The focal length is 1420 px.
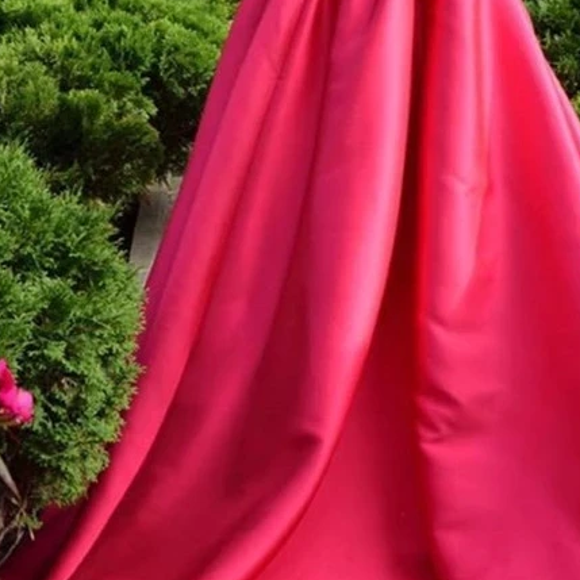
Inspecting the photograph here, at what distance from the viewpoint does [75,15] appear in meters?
5.46

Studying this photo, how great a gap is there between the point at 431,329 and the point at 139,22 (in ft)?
11.0

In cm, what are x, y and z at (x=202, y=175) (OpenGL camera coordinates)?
(-17, 22, -270)

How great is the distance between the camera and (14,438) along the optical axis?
228cm

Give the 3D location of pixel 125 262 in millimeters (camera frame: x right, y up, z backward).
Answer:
(-297, 51, -2611)

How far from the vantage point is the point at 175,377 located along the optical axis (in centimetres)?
260

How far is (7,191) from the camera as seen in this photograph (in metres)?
2.54

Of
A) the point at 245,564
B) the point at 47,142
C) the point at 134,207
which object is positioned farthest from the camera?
the point at 134,207

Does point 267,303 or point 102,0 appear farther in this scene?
point 102,0

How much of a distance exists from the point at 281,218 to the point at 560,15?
3546mm

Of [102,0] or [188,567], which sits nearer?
[188,567]

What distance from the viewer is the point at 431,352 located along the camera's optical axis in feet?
8.23

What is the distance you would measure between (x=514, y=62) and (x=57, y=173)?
2171 millimetres

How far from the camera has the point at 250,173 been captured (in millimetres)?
2652

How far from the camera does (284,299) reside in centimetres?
260

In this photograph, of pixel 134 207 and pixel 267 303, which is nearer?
pixel 267 303

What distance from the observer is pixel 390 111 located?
2570 millimetres

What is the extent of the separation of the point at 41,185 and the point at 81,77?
94.1 inches

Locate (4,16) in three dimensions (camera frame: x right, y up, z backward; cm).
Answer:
(-110, 106, -553)

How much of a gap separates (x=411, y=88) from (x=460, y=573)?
90cm

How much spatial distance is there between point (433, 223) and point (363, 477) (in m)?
0.47

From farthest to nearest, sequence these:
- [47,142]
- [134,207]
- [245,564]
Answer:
1. [134,207]
2. [47,142]
3. [245,564]

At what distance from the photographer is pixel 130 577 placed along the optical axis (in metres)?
2.42
